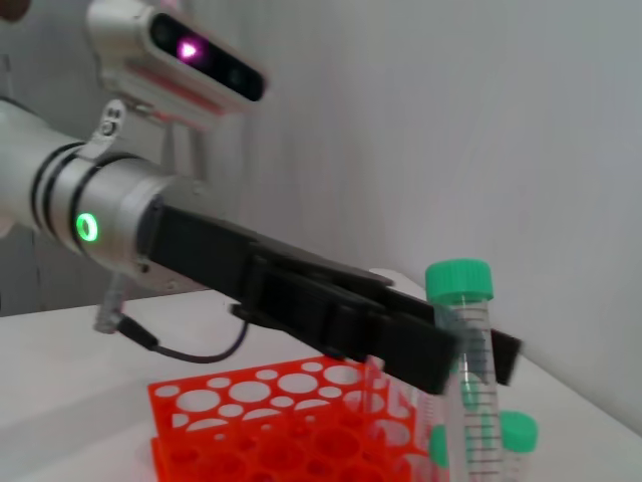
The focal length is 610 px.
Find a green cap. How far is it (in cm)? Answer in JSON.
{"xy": [518, 426], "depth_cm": 29.9}
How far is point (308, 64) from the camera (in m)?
0.928
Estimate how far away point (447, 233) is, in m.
0.693
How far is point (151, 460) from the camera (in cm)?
42.5
